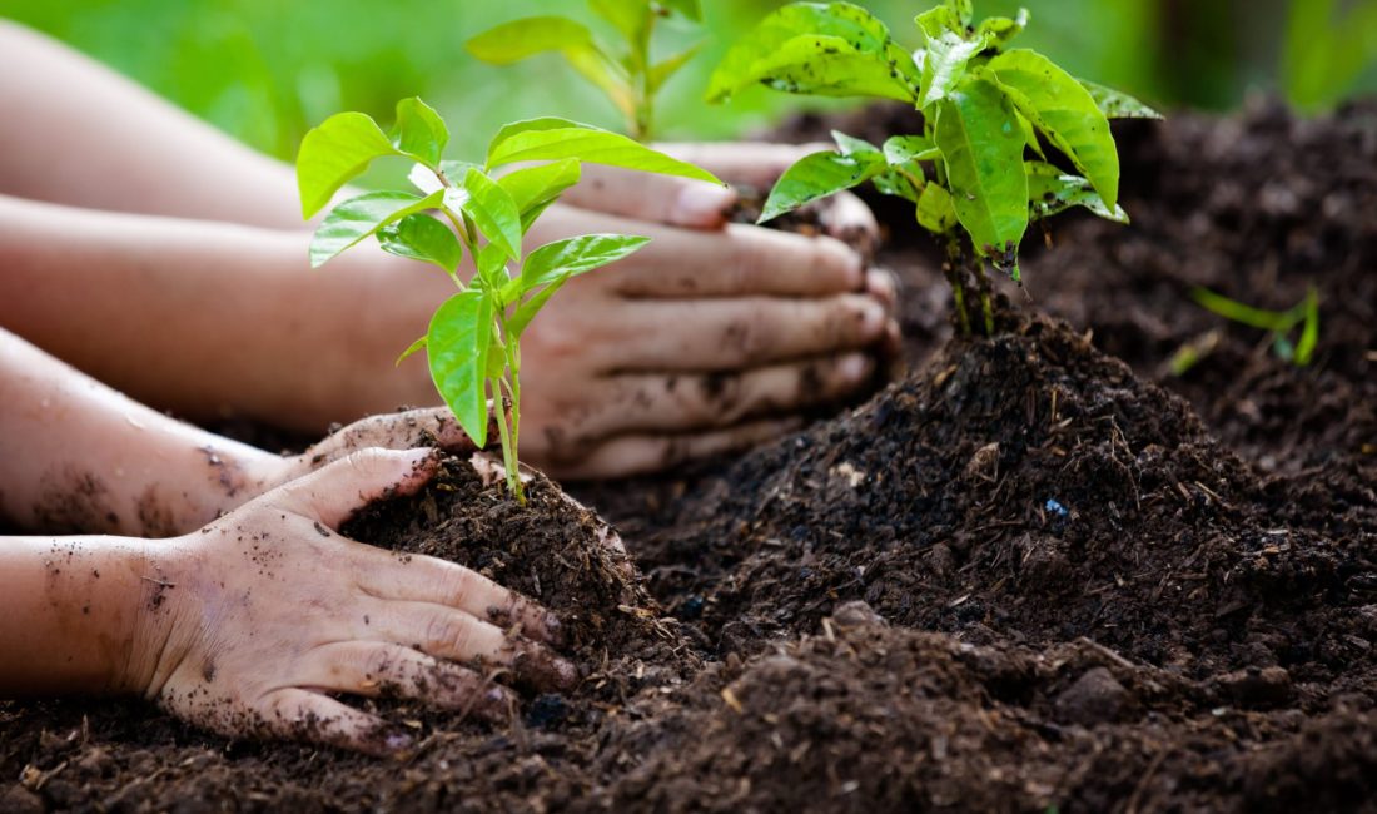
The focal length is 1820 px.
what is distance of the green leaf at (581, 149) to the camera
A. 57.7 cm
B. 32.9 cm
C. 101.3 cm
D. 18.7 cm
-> A
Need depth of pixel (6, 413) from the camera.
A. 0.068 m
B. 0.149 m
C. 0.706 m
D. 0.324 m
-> C
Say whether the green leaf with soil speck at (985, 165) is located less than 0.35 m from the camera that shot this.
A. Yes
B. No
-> B
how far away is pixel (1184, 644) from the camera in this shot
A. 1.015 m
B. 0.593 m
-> B
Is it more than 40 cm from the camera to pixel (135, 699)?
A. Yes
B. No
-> A
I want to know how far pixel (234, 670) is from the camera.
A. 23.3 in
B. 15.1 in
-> A
